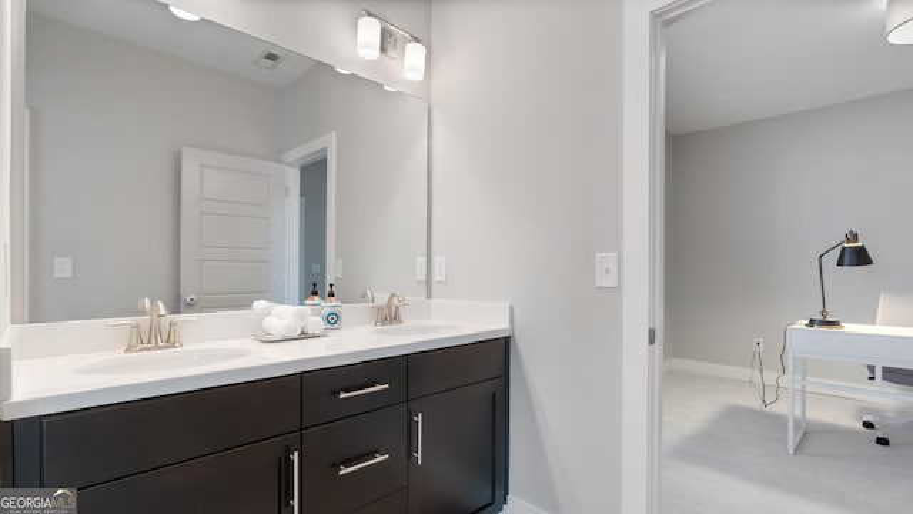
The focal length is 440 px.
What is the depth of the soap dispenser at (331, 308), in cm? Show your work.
Endpoints: (332, 282), (331, 329)
True size ≈ 19.8 cm
Size in the image = sqrt((332 - 331)^2 + (329 - 282)^2) = 47 px
Depth = focal length * true size / size in the image = 440 * 19.8 / 47 = 185.4 cm
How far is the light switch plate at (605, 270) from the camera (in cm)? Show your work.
Endpoints: (606, 252), (607, 288)
True size ≈ 13.3 cm
Size in the image = sqrt((607 - 606)^2 + (288 - 252)^2) = 36 px
Depth = focal length * true size / size in the image = 440 * 13.3 / 36 = 162.6 cm
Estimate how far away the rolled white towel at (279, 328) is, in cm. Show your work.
Endpoints: (261, 324), (301, 331)
True size ≈ 14.4 cm
Size in the image = sqrt((301 - 261)^2 + (331 - 324)^2) = 41 px
Depth = focal length * true size / size in the image = 440 * 14.4 / 41 = 154.5 cm
